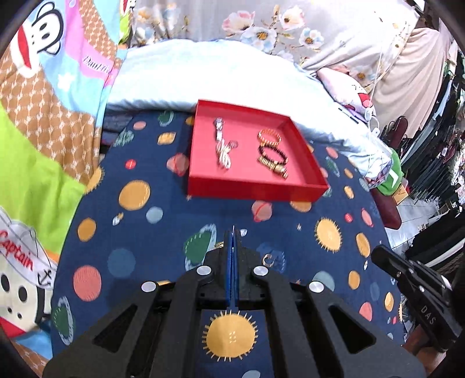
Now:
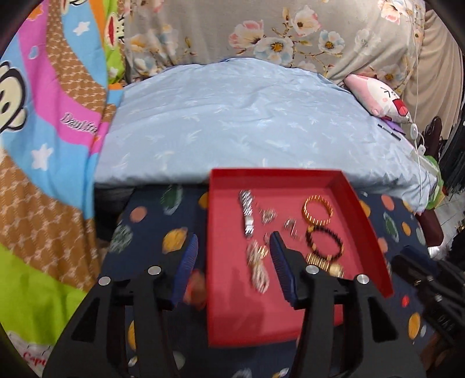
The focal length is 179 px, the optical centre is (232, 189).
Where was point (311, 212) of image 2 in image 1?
[263, 136]
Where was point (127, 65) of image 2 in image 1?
[131, 31]
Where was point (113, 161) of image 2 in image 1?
[124, 91]
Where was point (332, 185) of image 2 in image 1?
[282, 126]
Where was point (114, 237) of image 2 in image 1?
[118, 137]
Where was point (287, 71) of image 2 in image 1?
[267, 56]
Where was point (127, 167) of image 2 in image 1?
[136, 93]
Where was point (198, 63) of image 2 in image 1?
[191, 39]
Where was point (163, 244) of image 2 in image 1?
[158, 139]
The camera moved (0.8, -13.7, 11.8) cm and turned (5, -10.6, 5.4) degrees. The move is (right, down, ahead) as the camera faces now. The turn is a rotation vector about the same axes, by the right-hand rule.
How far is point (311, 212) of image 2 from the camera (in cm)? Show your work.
Same point in image 1: (263, 136)
Lens distortion: too large to triangulate
Depth by eye: about 28.2 cm
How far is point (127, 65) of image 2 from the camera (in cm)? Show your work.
Same point in image 1: (131, 31)
Lens distortion: too large to triangulate
Depth by eye: about 60.8 cm
